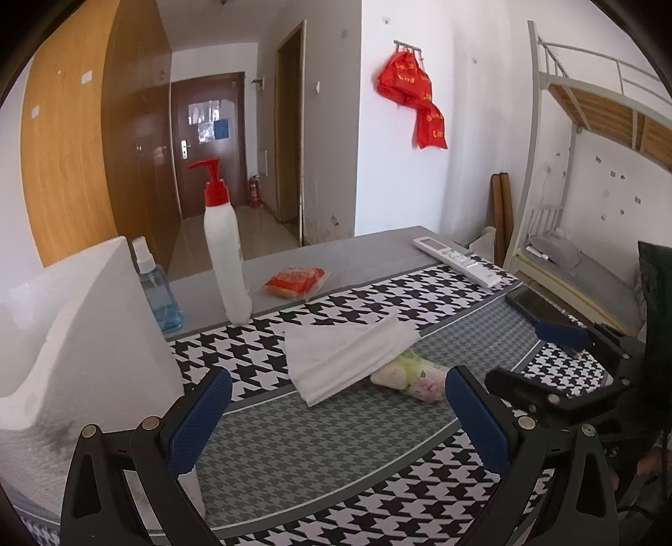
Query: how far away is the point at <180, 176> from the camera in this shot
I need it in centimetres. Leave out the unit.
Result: 277.4
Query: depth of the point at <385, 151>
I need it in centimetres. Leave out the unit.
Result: 124.8
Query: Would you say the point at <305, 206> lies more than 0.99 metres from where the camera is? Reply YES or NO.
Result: YES.
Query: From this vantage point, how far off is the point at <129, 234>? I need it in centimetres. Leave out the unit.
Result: 107.1
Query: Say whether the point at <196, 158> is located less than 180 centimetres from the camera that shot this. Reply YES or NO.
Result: NO.
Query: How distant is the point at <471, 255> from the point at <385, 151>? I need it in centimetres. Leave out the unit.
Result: 102.2
